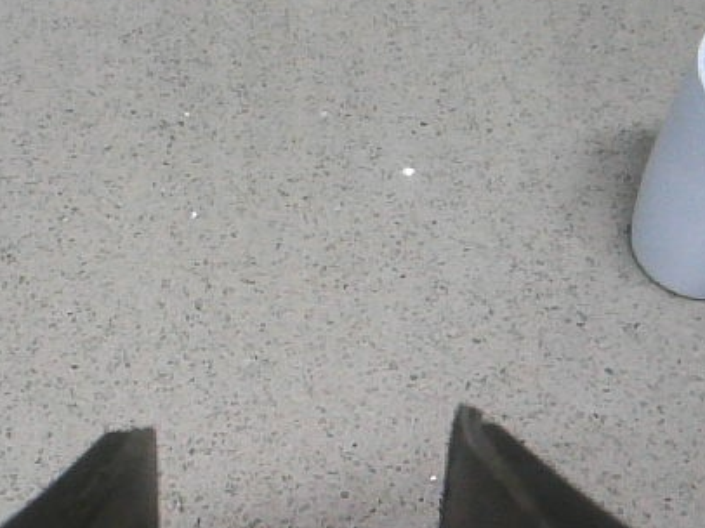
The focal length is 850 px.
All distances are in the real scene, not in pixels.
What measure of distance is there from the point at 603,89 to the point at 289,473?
251 millimetres

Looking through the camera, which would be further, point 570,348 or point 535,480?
point 570,348

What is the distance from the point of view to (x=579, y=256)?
38.2 centimetres

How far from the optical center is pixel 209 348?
34.6 centimetres

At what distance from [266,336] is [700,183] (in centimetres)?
17.3

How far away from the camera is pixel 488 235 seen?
0.39 meters

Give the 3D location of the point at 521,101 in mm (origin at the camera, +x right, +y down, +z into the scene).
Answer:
(83, -80, 429)

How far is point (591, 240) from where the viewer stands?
0.39m

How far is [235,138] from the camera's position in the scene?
16.01 inches

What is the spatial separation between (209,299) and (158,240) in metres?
0.04

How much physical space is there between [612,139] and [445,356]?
14.6 cm

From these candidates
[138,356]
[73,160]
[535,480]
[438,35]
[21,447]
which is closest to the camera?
[535,480]

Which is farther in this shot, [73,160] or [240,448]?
[73,160]

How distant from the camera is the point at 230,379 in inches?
13.36

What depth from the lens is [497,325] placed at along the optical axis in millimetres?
361

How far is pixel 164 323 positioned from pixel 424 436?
0.12 metres

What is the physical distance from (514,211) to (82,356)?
0.658 ft

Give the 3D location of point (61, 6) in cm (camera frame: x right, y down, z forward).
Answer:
(-15.4, -13.6, 44.7)

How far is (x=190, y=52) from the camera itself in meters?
0.43

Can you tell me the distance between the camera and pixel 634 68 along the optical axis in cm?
44.5

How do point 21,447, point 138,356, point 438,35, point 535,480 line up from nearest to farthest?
point 535,480 < point 21,447 < point 138,356 < point 438,35

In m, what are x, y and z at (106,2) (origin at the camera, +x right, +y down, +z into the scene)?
(-0.131, -0.139, 0.451)

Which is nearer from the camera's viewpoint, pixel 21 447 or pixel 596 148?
pixel 21 447
